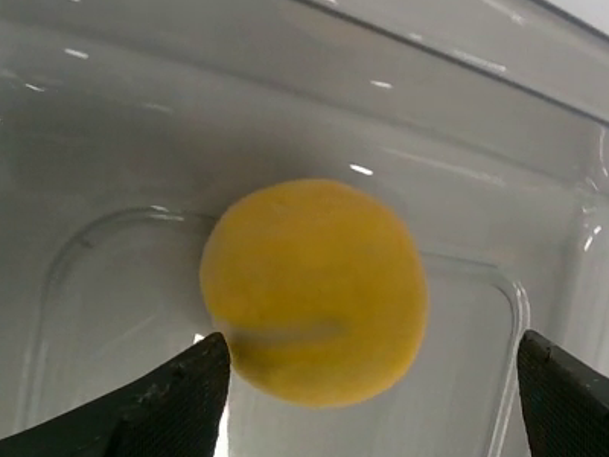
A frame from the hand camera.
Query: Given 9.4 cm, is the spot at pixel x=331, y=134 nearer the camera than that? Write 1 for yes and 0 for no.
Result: 0
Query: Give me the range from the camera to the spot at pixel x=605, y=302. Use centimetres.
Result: 28.3 cm
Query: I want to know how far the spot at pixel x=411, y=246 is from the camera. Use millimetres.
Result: 162 mm
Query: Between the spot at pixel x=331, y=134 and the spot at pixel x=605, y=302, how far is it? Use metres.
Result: 0.179 m
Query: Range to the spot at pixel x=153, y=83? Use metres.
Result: 0.172 m
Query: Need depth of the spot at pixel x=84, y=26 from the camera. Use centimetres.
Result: 16.0 cm
